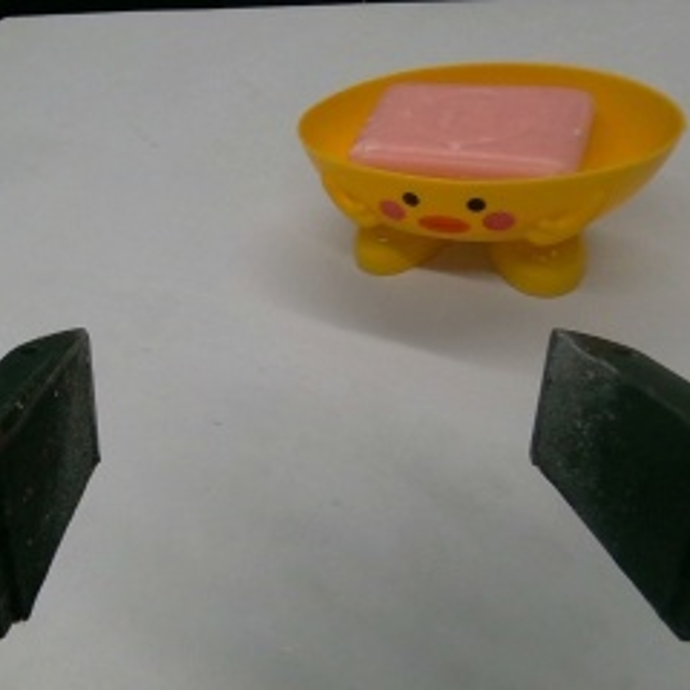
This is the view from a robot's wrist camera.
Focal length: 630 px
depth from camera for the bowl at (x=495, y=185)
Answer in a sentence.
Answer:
The camera is separated from the bowl at (x=495, y=185) by 18.9cm.
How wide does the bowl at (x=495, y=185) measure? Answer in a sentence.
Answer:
In reality, the bowl at (x=495, y=185) is 10.4cm wide.
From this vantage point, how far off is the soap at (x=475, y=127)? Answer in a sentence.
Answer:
The scene depth at the soap at (x=475, y=127) is 21.2cm.
